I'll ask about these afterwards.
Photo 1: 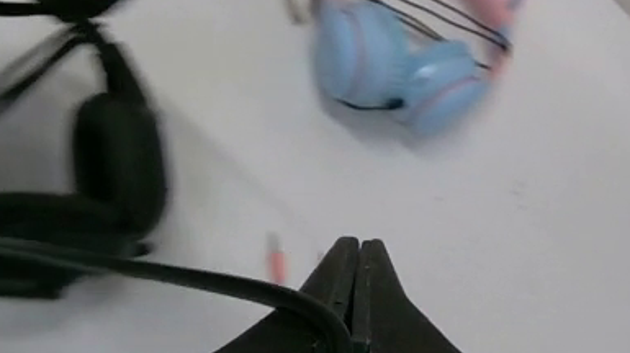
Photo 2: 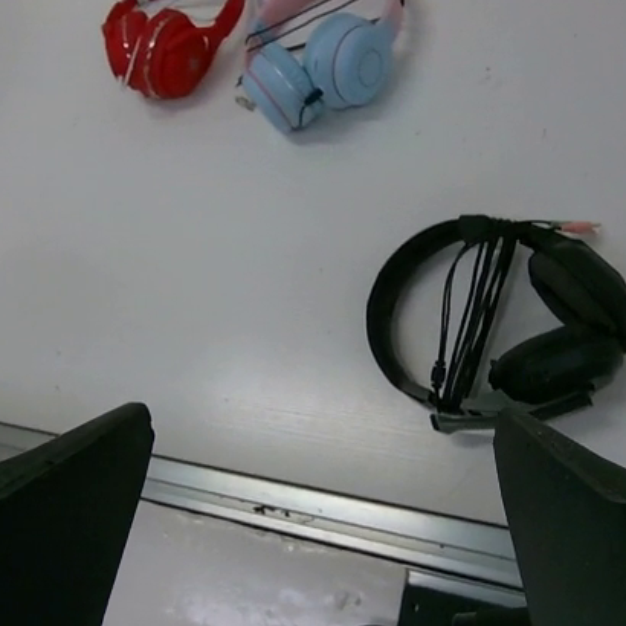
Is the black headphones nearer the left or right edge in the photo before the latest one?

Left

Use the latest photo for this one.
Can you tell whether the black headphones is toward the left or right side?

Right

